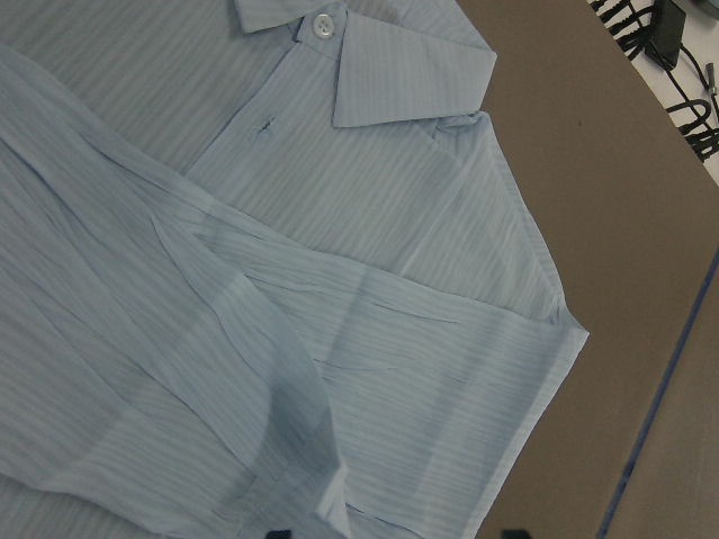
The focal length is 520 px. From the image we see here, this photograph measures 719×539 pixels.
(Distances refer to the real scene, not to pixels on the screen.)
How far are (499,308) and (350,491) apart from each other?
0.502 ft

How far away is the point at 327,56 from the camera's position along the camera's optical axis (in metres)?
0.29

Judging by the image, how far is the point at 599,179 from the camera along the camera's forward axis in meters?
0.41

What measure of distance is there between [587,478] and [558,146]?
25.7 centimetres

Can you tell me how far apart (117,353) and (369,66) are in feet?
0.66

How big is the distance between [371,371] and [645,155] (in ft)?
0.99

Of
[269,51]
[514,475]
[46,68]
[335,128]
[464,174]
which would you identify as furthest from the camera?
[514,475]

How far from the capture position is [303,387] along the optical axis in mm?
285

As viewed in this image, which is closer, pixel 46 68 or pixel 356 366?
pixel 46 68

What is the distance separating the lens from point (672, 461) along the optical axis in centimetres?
46.3

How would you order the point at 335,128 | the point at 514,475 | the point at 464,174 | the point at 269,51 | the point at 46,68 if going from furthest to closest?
1. the point at 514,475
2. the point at 464,174
3. the point at 335,128
4. the point at 269,51
5. the point at 46,68

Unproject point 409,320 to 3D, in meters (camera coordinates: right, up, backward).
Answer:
(0.030, -0.031, -0.320)

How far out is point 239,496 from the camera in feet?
0.87

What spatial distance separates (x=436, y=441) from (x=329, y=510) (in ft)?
0.27

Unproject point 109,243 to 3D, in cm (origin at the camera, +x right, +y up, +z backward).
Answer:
(-11.3, 1.2, -23.7)

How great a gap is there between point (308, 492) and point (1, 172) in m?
0.21

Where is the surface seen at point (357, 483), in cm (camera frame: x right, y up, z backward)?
(-0.1, -12.3, -30.0)

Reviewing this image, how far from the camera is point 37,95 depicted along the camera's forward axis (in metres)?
0.22

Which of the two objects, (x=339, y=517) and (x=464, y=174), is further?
(x=464, y=174)

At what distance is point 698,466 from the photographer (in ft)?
1.59

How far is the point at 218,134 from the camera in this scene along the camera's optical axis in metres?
0.26

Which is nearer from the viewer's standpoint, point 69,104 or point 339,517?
point 69,104

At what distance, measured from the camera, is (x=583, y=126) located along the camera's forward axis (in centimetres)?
39.4
